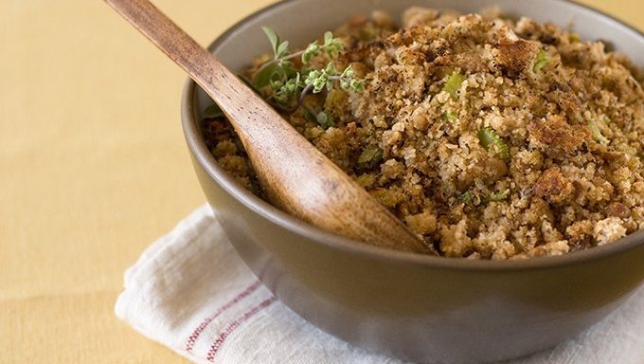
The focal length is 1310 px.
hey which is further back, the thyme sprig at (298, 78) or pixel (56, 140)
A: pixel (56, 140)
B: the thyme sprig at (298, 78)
A
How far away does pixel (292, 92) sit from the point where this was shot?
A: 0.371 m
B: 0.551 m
B
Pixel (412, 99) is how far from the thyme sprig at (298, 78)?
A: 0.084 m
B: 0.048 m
B
